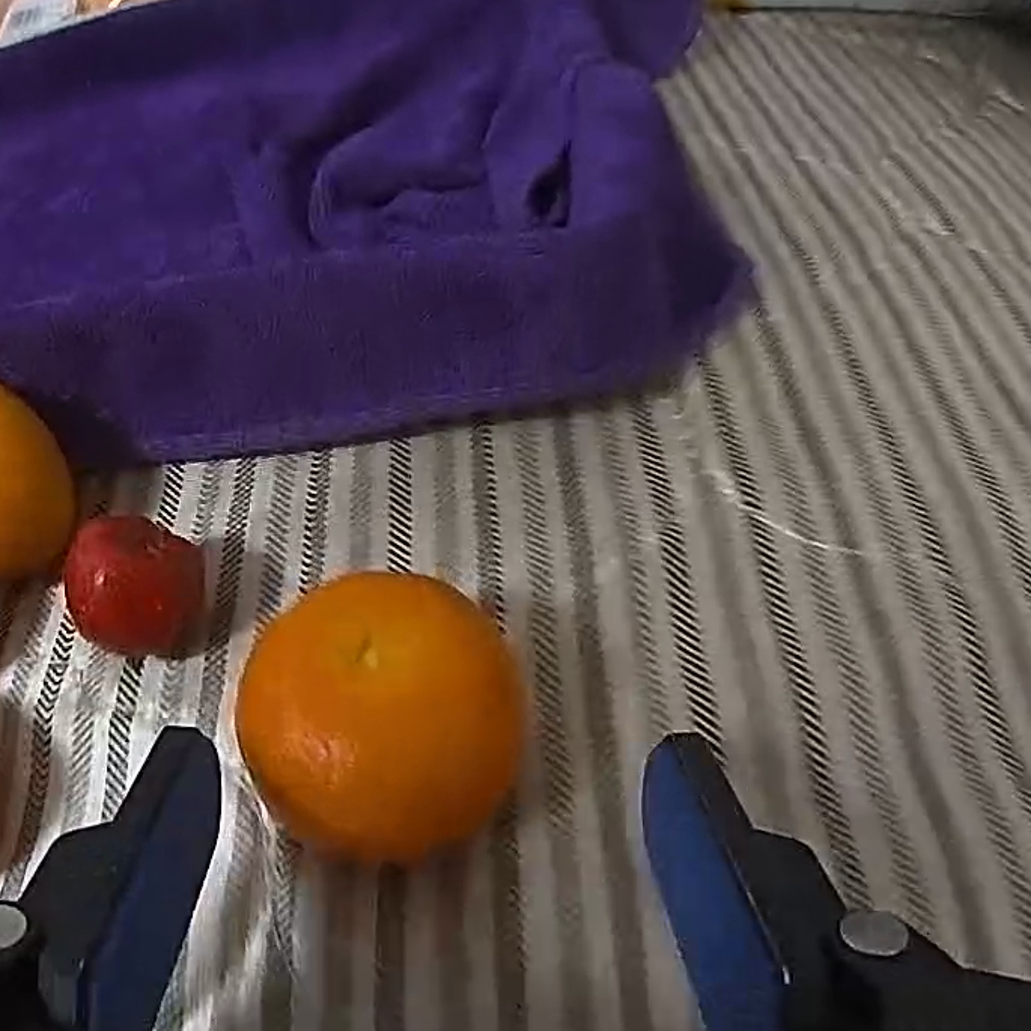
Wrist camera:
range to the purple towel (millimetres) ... 243
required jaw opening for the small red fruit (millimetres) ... 25
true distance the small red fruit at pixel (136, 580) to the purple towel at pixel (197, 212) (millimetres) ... 137
